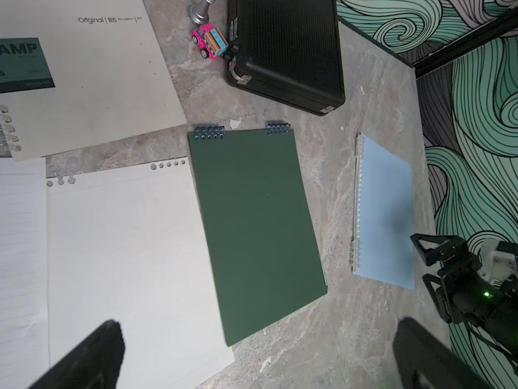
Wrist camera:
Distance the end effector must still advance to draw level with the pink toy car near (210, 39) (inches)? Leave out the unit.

14.4

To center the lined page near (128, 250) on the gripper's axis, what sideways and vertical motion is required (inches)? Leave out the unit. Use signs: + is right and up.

[-5.7, -4.9]

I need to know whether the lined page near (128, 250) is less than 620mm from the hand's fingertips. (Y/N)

Y.

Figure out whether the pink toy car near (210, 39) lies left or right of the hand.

left

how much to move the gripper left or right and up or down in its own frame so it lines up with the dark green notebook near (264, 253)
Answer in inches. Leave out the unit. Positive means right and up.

[0.4, -7.5]

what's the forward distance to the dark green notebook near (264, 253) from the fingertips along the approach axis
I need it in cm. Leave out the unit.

24.5

